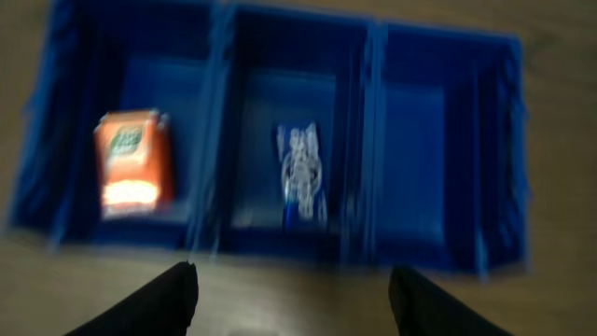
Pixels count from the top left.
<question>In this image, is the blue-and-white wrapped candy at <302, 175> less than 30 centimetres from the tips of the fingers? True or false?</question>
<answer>true</answer>
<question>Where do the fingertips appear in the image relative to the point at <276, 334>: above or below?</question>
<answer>above</answer>
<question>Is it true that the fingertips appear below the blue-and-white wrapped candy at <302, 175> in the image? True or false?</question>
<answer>true</answer>
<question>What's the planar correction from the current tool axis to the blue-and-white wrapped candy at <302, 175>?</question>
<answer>0.2 centimetres to the right; 4.0 centimetres down</answer>
